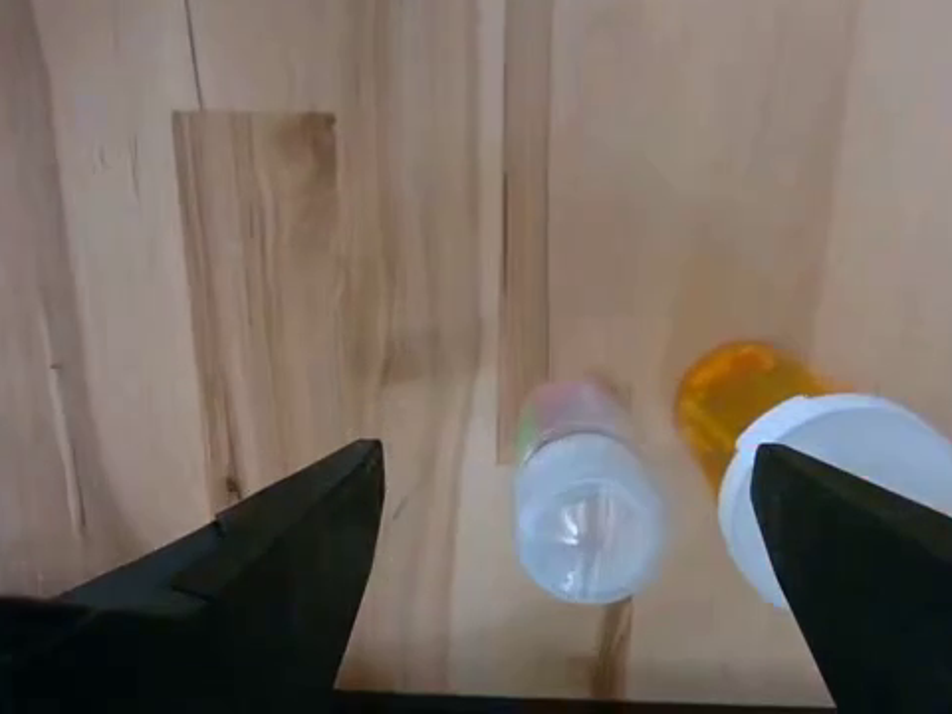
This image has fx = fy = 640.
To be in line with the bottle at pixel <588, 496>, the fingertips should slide 0.7 centimetres to the right.
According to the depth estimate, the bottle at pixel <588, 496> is 17.3 centimetres from the camera.
